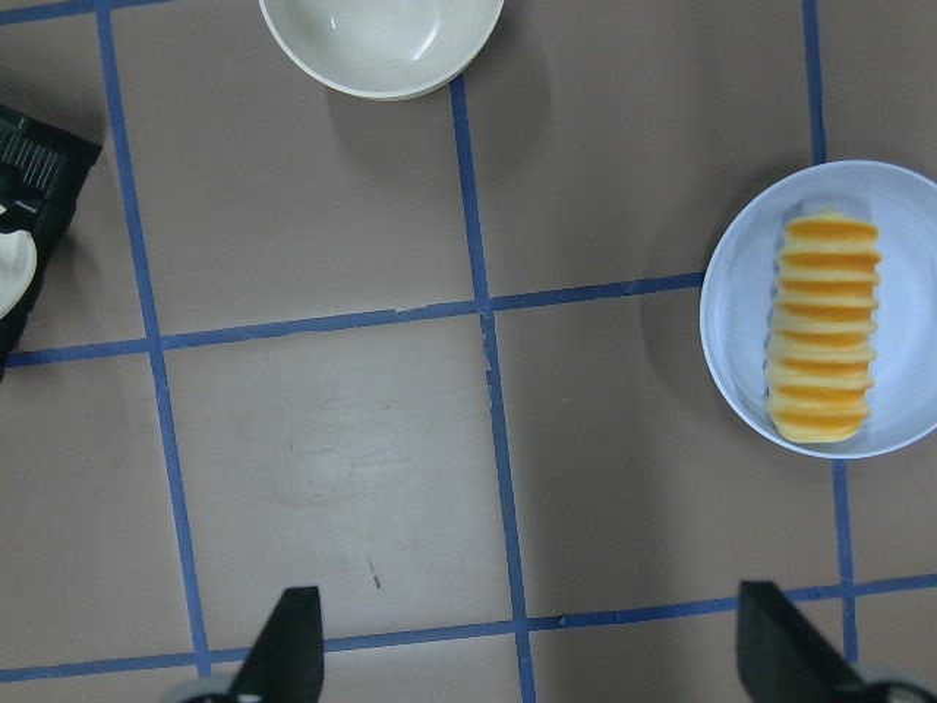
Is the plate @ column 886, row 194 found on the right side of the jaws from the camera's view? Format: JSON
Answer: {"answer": true}
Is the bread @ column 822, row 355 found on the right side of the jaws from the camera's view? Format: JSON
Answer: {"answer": true}
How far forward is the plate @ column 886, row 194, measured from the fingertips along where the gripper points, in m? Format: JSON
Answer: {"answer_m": 0.317}
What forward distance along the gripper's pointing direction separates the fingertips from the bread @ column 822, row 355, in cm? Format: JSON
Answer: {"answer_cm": 28.2}
